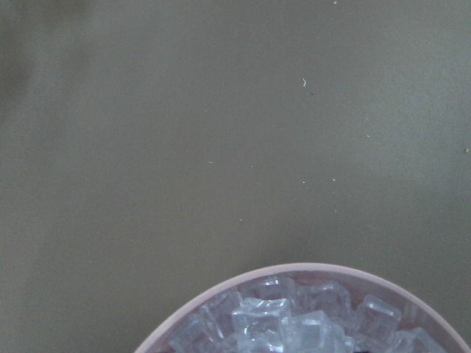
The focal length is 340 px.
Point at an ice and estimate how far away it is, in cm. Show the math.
Position in the image: (377, 318)
Edge pixels: (355, 316), (394, 331)
Apparent size = sqrt((394 - 355)**2 + (331 - 316)**2) = 42 px
Physical size ~ 2.1 cm
Depth = focal length * physical size / apparent size = 340 * 2.1 / 42 = 17.0 cm
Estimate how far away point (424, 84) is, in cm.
30.4
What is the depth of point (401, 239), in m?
0.273
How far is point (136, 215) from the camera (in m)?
0.247
